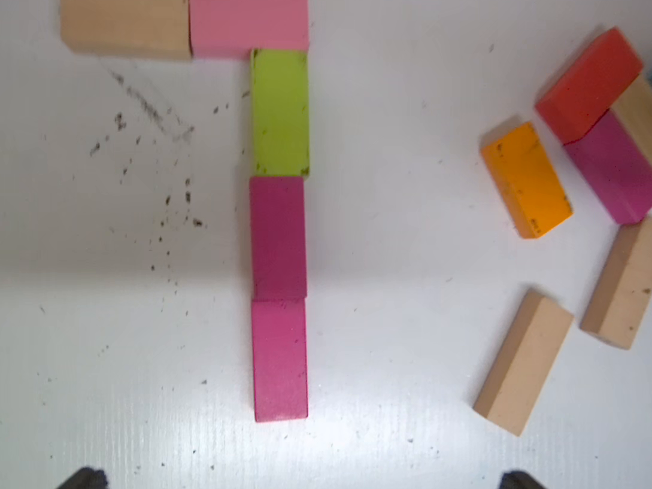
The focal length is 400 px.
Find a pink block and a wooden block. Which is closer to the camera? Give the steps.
Pink block: at (244, 18), depth ≈ 20.0 cm
Wooden block: at (540, 328), depth ≈ 23.2 cm
Comparison: 20.0 < 23.2
Closer: pink block
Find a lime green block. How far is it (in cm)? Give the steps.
Position in the image: (280, 113)
Opposite edges: (252, 113), (308, 112)
Size in the image = sqrt((308 - 252)^2 + (113 - 112)^2) = 56 px
True size ≈ 2.9 cm
Depth = focal length * true size / size in the image = 400 * 2.9 / 56 = 20.7 cm
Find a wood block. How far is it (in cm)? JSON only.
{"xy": [612, 320], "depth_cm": 23.8}
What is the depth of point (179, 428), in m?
0.214
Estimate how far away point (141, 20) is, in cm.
19.4
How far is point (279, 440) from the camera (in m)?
0.223
